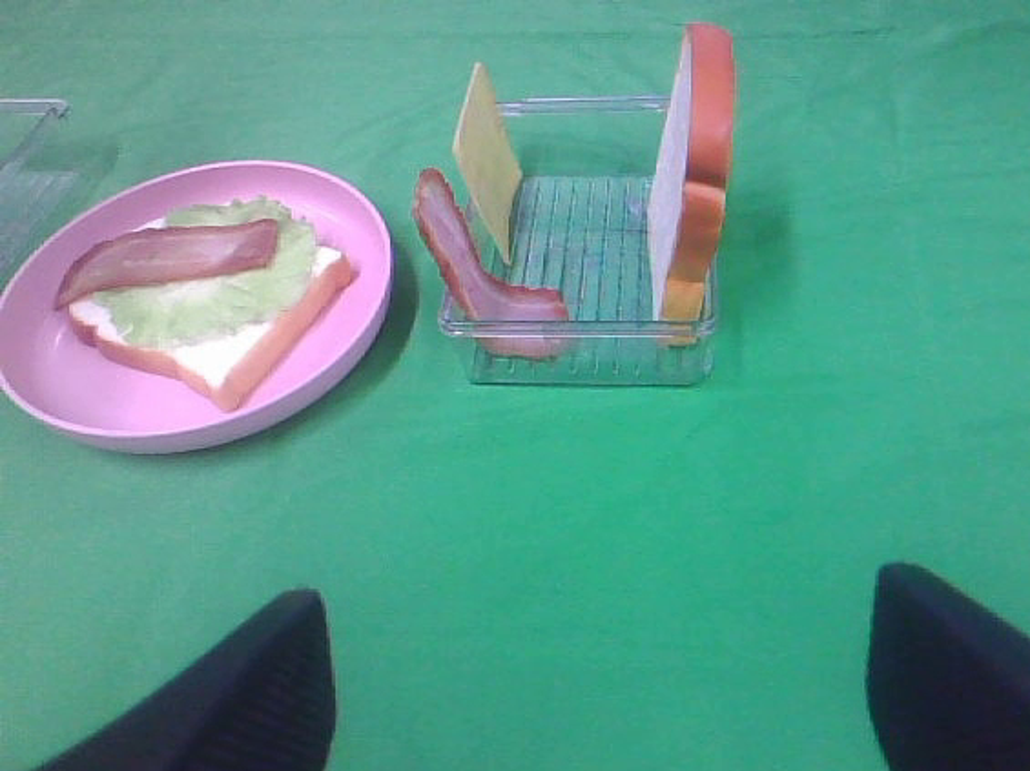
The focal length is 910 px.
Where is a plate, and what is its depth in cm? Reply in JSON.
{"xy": [112, 405], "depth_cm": 46.4}
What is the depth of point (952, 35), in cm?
64.9
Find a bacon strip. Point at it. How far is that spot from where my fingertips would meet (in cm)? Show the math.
Where the fingertips would meet: pixel (621, 713), depth ~ 11.6 cm
Bacon strip: pixel (152, 256), depth ~ 50.3 cm
Forward = object depth - fingertip depth = 50.3 - 11.6 = 38.7 cm
Right of the fingertips ~ -24.1 cm
Down from the fingertips ~ -12.1 cm
Total distance = sqrt(forward**2 + right**2 + down**2) = sqrt(38.7**2 + (-24.1)**2 + (-12.1)**2) = 47.2 cm
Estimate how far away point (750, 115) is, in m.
0.603
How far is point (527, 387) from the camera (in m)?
0.464
